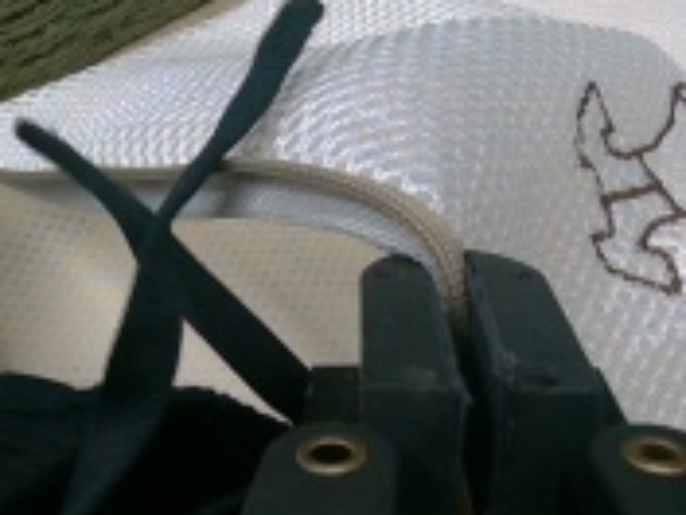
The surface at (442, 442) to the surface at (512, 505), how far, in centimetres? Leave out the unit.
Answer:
0.9
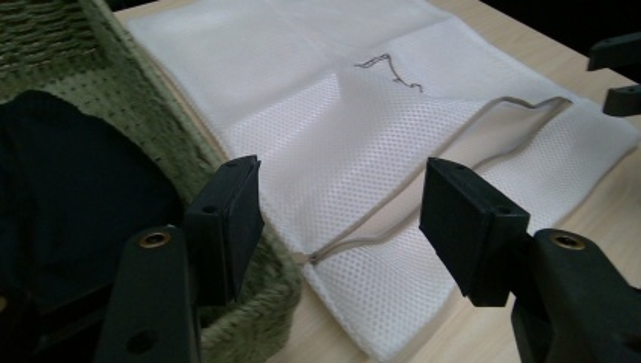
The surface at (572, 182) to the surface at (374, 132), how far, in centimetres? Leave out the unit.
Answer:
21.0
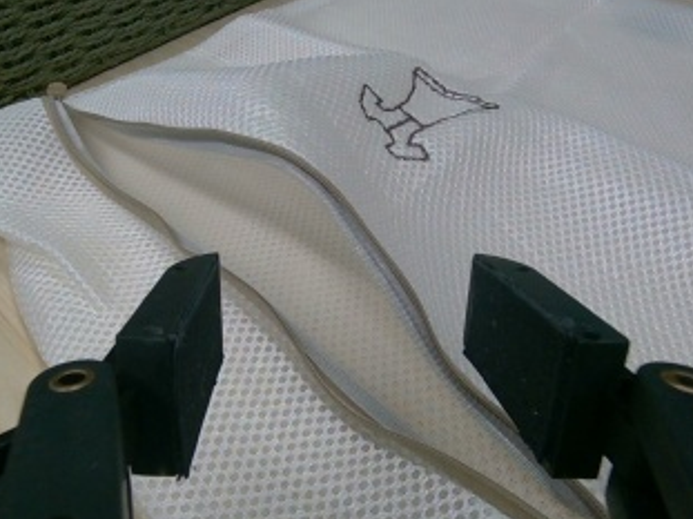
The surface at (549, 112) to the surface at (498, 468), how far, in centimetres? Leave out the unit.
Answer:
17.9
